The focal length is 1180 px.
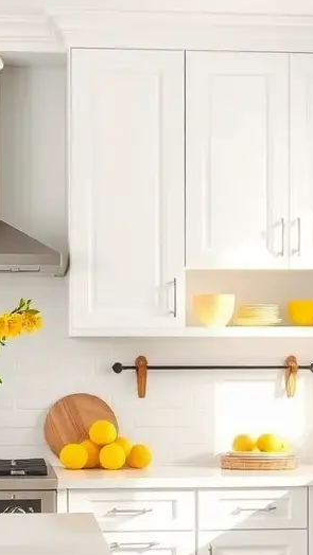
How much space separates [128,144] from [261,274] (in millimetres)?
858

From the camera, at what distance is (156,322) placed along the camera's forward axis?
4870 millimetres

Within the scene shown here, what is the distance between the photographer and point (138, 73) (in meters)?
4.94

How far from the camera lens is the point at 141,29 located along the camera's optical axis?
4927mm

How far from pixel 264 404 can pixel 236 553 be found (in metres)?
0.87

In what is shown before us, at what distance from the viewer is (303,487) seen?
4597 mm

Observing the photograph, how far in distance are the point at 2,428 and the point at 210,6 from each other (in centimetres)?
199

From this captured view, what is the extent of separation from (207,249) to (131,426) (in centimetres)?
88

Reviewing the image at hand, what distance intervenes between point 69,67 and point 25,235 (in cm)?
71

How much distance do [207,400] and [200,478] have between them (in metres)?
0.66

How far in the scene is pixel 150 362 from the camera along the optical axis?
5217 mm

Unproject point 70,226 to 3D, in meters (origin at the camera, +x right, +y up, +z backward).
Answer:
(-0.35, 0.21, -4.87)

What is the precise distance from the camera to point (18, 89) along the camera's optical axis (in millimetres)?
5277

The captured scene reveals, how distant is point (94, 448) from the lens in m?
4.93

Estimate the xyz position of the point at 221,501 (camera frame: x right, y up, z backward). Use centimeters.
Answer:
(25, -88, -458)

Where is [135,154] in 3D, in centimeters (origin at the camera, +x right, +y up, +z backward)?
(-9, 51, -491)

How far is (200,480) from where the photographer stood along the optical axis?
4.59 meters

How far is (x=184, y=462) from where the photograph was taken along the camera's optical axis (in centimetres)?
517
